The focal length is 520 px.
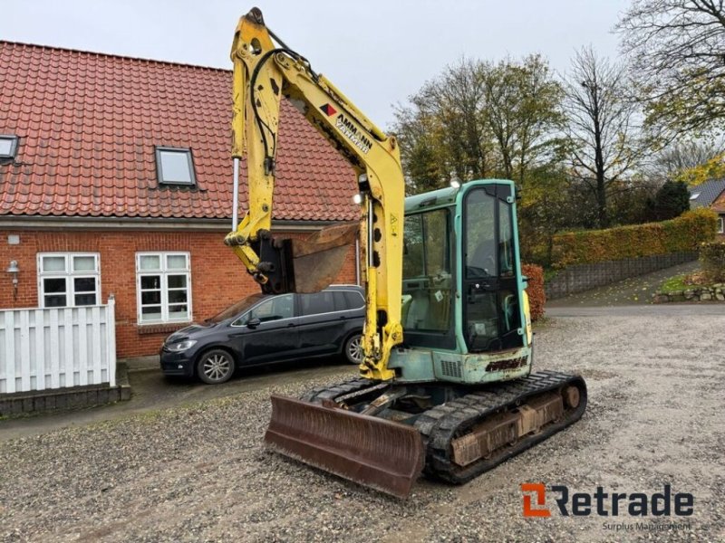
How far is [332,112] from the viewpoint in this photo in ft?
15.3

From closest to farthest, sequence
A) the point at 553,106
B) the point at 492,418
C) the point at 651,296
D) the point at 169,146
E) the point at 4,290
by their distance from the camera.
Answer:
the point at 492,418 < the point at 4,290 < the point at 169,146 < the point at 651,296 < the point at 553,106

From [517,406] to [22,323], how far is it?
22.8 ft

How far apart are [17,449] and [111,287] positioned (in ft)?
17.4

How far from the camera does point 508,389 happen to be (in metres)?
5.11

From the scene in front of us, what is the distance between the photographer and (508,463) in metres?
4.67

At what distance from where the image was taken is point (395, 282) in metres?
4.79

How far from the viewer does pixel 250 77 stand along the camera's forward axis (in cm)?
430

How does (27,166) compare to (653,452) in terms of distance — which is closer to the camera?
(653,452)

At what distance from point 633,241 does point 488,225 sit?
20.4 metres

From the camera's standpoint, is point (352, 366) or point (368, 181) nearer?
point (368, 181)

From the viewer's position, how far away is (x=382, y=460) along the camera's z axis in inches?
163

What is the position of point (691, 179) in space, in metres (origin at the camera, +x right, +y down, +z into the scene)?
(11.83, -3.31, 18.56)

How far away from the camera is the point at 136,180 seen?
1135cm

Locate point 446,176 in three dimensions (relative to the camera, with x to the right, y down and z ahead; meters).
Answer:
(3.99, -4.55, 24.53)

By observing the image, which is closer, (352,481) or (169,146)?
(352,481)

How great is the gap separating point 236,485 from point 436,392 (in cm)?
211

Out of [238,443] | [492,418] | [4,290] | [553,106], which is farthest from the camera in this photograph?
[553,106]

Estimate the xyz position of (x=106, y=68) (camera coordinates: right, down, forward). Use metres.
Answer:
(-7.02, -5.58, 14.13)

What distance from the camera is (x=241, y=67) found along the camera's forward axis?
14.1ft

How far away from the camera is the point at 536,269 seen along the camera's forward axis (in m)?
14.3

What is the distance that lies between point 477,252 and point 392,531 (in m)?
2.58

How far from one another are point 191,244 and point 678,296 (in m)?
15.5
